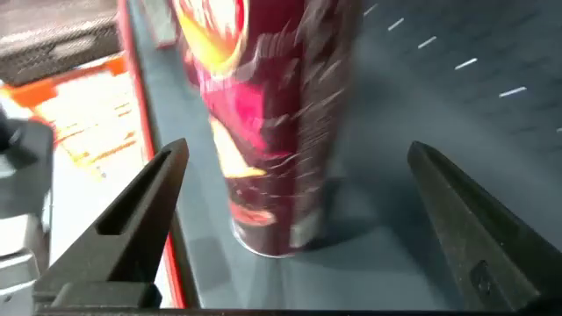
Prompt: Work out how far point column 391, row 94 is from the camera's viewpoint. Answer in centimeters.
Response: 32.7 centimeters

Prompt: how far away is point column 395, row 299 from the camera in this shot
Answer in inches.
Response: 7.6 inches

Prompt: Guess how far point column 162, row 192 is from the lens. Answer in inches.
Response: 3.8 inches

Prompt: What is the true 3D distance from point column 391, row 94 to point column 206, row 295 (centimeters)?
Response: 27.7 centimeters

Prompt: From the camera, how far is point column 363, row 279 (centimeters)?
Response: 20.0 centimeters

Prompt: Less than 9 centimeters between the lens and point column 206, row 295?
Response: No

